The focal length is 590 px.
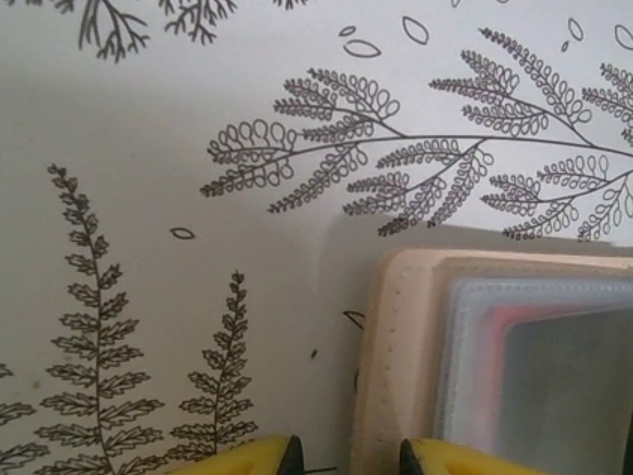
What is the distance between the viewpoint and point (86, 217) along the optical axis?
0.080 m

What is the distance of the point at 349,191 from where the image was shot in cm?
9.3

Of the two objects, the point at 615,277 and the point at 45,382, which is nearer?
the point at 45,382

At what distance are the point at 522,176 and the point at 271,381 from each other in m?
0.058

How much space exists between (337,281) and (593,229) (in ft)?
0.183

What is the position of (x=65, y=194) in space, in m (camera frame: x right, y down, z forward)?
(-0.033, -0.006, 0.078)

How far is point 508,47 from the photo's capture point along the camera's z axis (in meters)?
0.102

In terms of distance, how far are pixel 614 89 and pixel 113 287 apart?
0.322 feet

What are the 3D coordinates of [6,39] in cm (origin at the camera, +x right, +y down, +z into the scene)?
(-3.8, -2.4, 7.4)

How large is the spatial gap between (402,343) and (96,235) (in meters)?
0.049

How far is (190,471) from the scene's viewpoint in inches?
3.09

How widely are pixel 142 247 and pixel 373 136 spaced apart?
0.129 ft

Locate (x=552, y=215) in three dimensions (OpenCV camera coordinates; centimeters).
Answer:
(4.5, -0.4, 10.9)

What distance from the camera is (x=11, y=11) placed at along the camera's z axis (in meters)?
0.074

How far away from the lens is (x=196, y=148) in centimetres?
8.4

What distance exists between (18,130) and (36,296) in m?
0.022

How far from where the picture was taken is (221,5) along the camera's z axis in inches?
3.28

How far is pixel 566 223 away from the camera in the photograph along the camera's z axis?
0.363 feet

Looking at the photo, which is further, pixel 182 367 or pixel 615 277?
pixel 615 277

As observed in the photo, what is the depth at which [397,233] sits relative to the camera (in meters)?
0.097
